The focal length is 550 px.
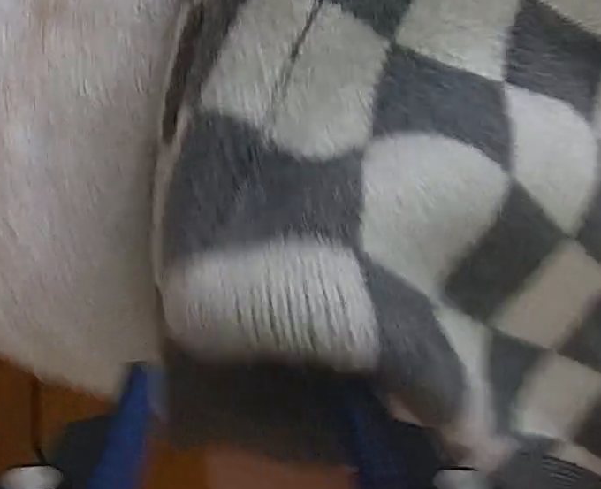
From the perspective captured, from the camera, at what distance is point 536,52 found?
142mm

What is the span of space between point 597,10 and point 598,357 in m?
0.114

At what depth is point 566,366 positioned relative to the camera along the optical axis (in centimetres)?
16.2

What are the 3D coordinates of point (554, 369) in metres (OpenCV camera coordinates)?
(0.084, 0.040, 0.161)

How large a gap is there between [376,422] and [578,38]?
129 millimetres

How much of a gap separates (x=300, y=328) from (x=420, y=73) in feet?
0.235

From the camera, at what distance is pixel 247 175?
11.5 centimetres

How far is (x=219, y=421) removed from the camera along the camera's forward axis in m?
0.117

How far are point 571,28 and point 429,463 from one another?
0.432 ft

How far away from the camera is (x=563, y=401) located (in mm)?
161

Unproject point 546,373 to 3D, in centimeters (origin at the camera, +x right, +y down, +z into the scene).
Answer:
(8.1, 4.1, 16.0)

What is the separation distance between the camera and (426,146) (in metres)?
0.131

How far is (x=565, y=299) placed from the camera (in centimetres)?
16.1

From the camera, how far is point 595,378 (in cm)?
16.4

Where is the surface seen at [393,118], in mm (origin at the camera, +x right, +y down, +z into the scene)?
(23, -30, 128)

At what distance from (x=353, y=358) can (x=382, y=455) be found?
0.083 feet

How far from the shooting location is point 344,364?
106 millimetres
